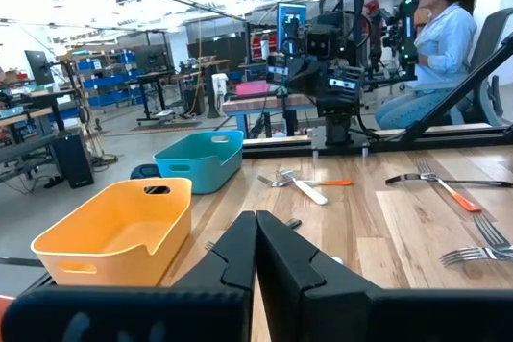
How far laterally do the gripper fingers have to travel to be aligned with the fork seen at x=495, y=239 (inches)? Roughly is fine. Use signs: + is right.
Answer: 12
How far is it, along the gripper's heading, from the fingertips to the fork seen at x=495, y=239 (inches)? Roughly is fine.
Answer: 9
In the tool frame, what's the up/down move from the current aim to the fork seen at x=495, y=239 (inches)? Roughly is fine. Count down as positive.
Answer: 6
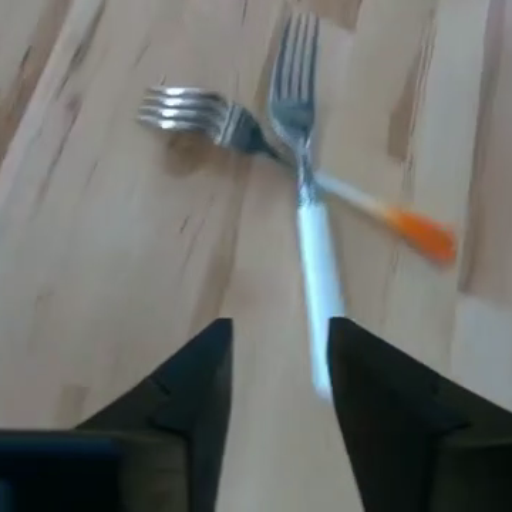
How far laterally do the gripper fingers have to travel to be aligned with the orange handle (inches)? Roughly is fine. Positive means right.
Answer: 3
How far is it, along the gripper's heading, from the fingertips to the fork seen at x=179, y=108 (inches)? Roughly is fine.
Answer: 5
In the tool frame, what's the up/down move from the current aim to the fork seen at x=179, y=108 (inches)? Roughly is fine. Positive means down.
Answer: -2
